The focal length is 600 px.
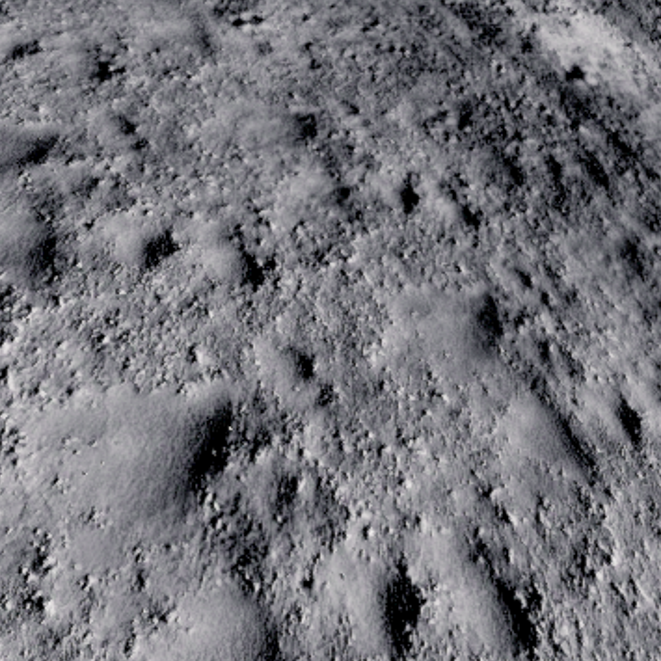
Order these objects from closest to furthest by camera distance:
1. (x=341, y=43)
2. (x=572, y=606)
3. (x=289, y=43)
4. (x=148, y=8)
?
1. (x=572, y=606)
2. (x=148, y=8)
3. (x=289, y=43)
4. (x=341, y=43)

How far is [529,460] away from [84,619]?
4375 mm

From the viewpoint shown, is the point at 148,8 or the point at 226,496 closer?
the point at 226,496

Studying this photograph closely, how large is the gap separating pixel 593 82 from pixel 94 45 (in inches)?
496

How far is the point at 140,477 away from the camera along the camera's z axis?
15.1 ft

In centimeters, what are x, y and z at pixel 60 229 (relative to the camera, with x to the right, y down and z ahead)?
(-279, -104, 590)

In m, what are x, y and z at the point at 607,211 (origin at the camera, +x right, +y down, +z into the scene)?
(4.97, -2.19, 10.98)

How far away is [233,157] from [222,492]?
4799 millimetres

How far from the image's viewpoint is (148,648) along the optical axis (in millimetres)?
3899

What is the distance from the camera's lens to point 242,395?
18.0 ft

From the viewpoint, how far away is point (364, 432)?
574cm

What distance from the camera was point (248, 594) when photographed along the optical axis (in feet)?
14.3

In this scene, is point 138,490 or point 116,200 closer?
point 138,490

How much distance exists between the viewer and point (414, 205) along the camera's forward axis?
8795mm

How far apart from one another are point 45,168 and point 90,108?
4.97ft

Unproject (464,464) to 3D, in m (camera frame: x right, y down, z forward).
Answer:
(1.27, 1.27, 5.95)

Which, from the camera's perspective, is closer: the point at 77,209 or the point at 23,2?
the point at 77,209

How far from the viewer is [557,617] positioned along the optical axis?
17.3ft

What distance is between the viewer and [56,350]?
5.00 meters

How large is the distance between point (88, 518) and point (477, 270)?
590cm

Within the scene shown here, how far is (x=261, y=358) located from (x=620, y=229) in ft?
25.6

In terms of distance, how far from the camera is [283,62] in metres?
10.3

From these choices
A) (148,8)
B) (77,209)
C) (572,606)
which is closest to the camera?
(572,606)
